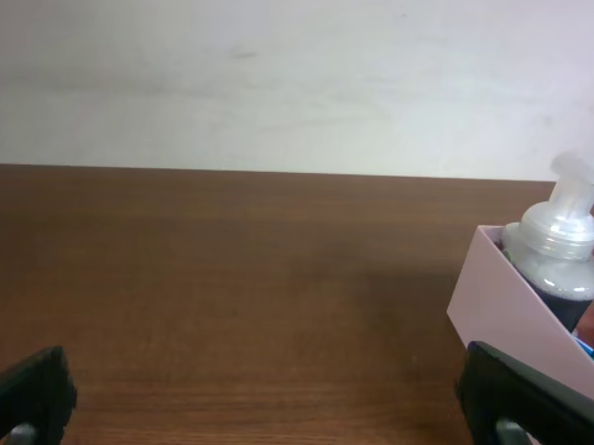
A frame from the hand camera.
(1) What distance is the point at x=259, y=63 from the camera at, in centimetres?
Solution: 55.8 cm
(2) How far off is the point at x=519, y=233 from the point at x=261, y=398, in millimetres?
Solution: 214 mm
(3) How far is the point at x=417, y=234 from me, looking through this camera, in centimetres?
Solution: 49.1 cm
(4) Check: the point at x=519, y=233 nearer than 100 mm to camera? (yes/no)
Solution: No
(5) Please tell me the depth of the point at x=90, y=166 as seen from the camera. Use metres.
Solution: 0.616 m
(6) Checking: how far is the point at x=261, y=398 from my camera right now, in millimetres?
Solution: 278 mm
